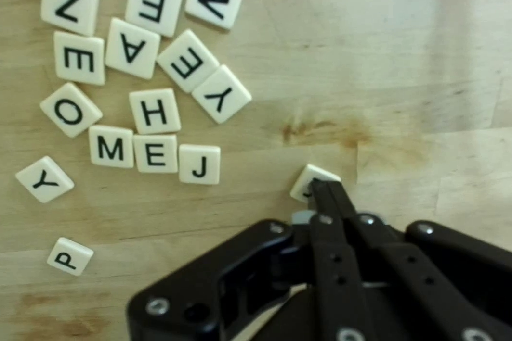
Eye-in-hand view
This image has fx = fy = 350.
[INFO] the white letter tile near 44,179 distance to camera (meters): 0.16
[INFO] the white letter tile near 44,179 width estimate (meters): 0.02
